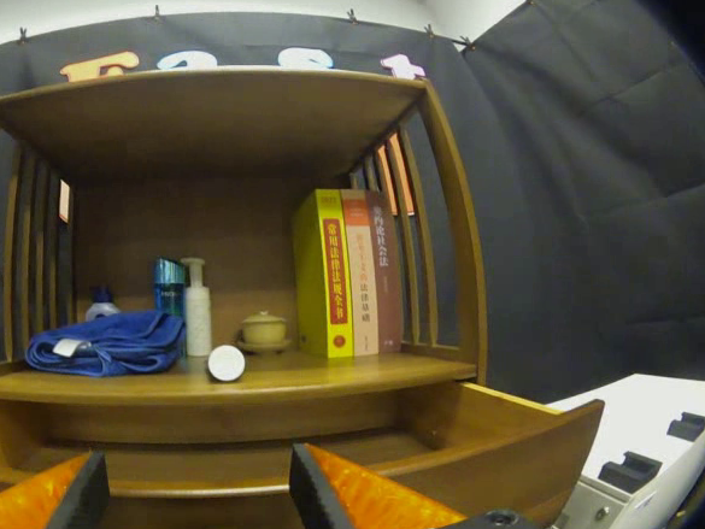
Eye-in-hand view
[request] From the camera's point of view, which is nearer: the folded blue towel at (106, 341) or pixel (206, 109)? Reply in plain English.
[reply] the folded blue towel at (106, 341)
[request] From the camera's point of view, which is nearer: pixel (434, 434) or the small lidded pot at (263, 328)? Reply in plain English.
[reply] pixel (434, 434)
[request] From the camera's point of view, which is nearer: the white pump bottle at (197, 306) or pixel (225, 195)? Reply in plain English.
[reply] the white pump bottle at (197, 306)
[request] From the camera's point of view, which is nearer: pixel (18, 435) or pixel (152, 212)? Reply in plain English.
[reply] pixel (18, 435)
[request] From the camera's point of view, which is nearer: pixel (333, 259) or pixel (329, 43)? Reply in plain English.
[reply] pixel (333, 259)
